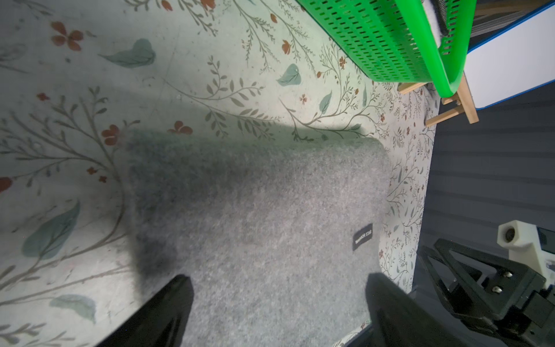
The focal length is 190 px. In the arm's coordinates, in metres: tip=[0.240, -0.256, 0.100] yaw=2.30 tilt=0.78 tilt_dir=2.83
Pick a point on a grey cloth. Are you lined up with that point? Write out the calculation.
Grey cloth: at (272, 212)
Spot straight below the gripper: (227, 243)
Offset right in the picture ≈ 0.036 m
Offset up in the picture ≈ 0.015 m
Picture right, in the arm's axes = (cos(yaw), sin(yaw)) = (cos(2.30), sin(2.30)) = (-0.666, 0.746)
Picture up, in the arm's axes = (-sin(yaw), cos(yaw)) = (-0.746, -0.666)
Move = offset right × picture right + offset up × picture up = 0.036 × (-0.666, 0.746) + 0.015 × (-0.746, -0.666) = (-0.035, 0.017) m
New position = tip + move = (0.240, -0.256) + (-0.035, 0.017) = (0.205, -0.239) m
Distance to move = √((-0.035)² + 0.017²) = 0.039 m
Lined up (within 0.02 m)? 0.039 ≥ 0.02, so no
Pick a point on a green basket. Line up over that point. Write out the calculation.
Green basket: at (380, 30)
Spot straight below the gripper: (227, 243)
Offset right in the picture ≈ 0.140 m
Offset up in the picture ≈ 0.164 m
Picture right, in the arm's axes = (cos(yaw), sin(yaw)) = (cos(2.30), sin(2.30)) = (-0.666, 0.746)
Picture up, in the arm's axes = (-sin(yaw), cos(yaw)) = (-0.746, -0.666)
Move = offset right × picture right + offset up × picture up = 0.140 × (-0.666, 0.746) + 0.164 × (-0.746, -0.666) = (-0.216, -0.005) m
New position = tip + move = (0.240, -0.256) + (-0.216, -0.005) = (0.024, -0.261) m
Distance to move = √((-0.216)² + (-0.005)²) = 0.216 m
Lined up already (within 0.02 m)? 0.216 ≥ 0.02, so no
